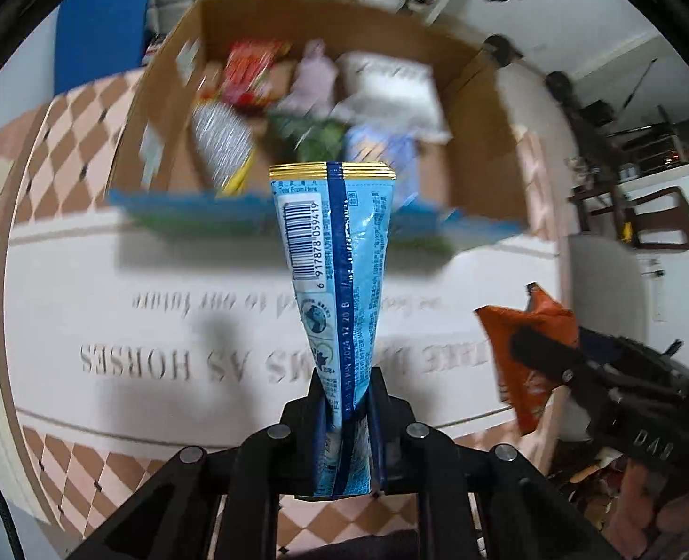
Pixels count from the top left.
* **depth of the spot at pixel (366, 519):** 25 cm
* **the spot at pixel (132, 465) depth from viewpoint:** 19 cm
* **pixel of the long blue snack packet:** (338, 272)
